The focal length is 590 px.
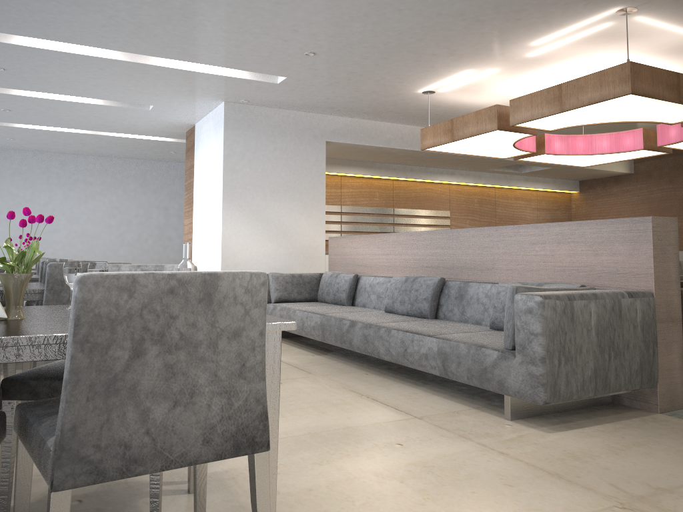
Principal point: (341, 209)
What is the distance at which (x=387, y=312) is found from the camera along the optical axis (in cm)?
472

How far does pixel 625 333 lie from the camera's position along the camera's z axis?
2.89 metres

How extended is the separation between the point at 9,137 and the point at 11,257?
8.13 m

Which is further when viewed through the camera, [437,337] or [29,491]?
[437,337]

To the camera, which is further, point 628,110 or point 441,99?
point 441,99

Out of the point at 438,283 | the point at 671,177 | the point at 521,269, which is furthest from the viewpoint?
the point at 671,177

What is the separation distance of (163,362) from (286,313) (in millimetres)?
4174

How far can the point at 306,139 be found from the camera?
22.8ft

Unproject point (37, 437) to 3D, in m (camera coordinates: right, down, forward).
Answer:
(-0.60, 0.45, 1.17)

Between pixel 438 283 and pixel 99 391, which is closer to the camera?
pixel 99 391

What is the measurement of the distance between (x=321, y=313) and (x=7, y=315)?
133 inches

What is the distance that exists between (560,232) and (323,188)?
376cm

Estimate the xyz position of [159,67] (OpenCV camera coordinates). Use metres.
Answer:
(-1.65, -1.29, 5.35)

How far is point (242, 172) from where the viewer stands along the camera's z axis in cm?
655

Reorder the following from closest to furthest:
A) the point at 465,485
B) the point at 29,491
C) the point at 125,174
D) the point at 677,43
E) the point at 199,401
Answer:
the point at 199,401
the point at 29,491
the point at 465,485
the point at 677,43
the point at 125,174

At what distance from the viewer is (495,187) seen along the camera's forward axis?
9957 mm

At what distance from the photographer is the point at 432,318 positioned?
4.27 metres

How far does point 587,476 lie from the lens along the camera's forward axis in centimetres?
214

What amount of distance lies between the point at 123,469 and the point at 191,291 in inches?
13.4

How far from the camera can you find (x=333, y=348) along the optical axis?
5122mm

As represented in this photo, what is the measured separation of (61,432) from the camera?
40.6 inches

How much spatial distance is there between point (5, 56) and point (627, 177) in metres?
9.02

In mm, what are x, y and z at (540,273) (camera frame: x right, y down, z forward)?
(1260, 401, 3732)
